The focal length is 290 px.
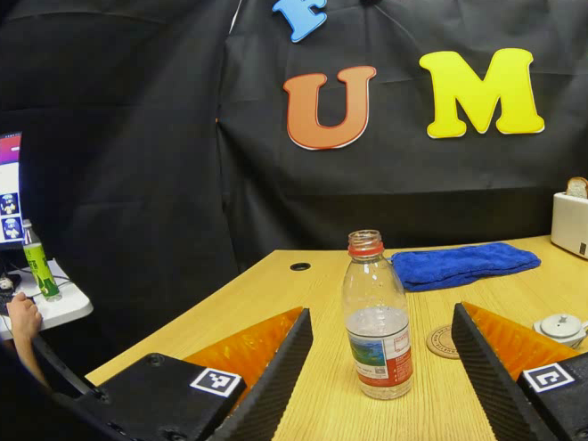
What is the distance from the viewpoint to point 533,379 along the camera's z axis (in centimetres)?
5.2

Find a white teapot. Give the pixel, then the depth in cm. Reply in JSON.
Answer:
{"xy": [563, 327], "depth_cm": 17.8}

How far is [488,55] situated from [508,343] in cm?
83.7

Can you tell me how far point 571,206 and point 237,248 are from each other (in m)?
0.98

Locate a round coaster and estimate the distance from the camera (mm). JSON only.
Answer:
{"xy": [442, 341], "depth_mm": 317}

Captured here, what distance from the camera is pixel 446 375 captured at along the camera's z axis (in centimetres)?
25.4

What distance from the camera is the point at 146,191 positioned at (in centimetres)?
71.7

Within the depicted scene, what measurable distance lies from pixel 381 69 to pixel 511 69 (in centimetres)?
38.3

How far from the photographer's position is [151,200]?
72.9cm

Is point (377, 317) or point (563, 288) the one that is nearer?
point (377, 317)

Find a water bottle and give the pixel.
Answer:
(378,317)

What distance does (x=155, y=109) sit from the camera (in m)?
0.69

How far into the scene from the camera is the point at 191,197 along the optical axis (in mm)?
815

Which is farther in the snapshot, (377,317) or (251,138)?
(251,138)

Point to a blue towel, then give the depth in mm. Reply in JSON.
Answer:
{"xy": [464, 264], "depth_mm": 490}

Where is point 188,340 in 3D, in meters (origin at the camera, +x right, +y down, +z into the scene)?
(-0.193, 0.225, 0.413)

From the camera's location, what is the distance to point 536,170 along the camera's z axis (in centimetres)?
52.7

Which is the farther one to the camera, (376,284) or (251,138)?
(251,138)

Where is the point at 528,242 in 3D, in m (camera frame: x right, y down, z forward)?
(0.622, 0.091, 0.568)

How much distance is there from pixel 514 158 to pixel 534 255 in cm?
31.1

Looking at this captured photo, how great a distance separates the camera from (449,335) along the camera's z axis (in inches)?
12.80
